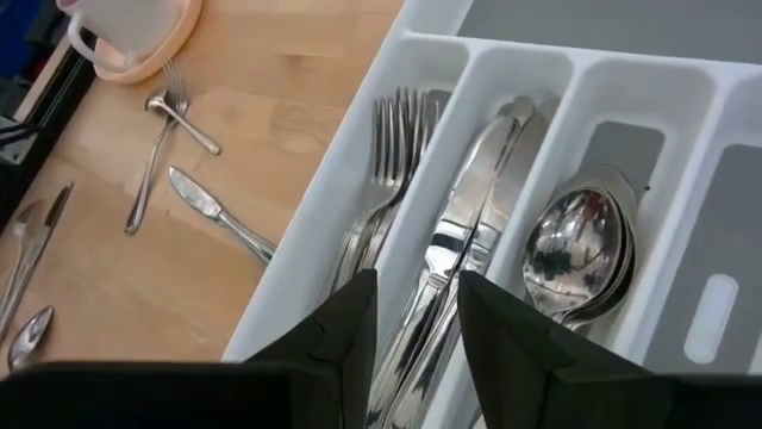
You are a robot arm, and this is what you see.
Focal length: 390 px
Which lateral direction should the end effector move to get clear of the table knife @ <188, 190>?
right
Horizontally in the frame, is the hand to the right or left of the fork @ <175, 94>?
right
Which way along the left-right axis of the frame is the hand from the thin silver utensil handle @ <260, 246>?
right
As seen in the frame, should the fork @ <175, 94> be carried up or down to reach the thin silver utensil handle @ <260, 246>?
down
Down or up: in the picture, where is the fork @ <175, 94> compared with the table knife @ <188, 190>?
up
